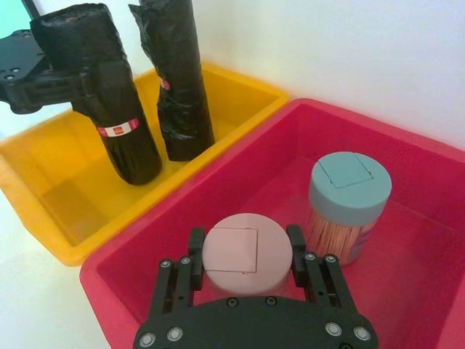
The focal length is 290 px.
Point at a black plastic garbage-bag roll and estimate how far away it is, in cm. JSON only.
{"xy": [78, 38], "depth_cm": 17.8}
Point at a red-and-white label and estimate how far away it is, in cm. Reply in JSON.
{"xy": [123, 129], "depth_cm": 24.8}
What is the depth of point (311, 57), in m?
0.260
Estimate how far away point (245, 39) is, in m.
0.298
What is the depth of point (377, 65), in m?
0.226
